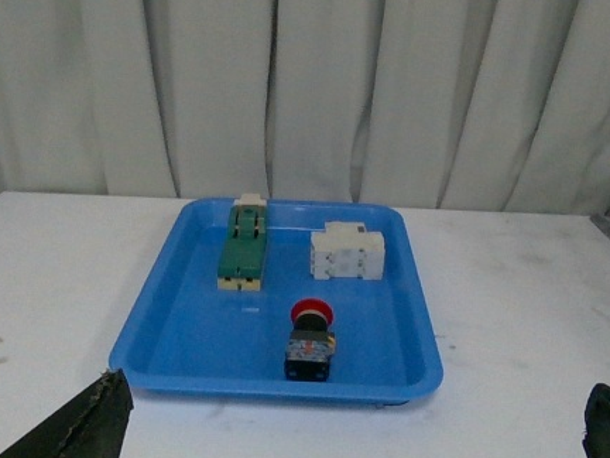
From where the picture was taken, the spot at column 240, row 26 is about 24.7 in away.
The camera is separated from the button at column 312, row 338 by 18.4 in.
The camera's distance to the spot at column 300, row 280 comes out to 23.7 in.
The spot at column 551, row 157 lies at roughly 28.1 in from the camera.
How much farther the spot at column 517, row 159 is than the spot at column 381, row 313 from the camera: 6.7 in.
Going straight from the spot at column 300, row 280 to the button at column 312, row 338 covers 5.5 in.
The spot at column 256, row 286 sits 22.6 in from the camera.
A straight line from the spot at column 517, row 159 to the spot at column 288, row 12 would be 13.4 in long.
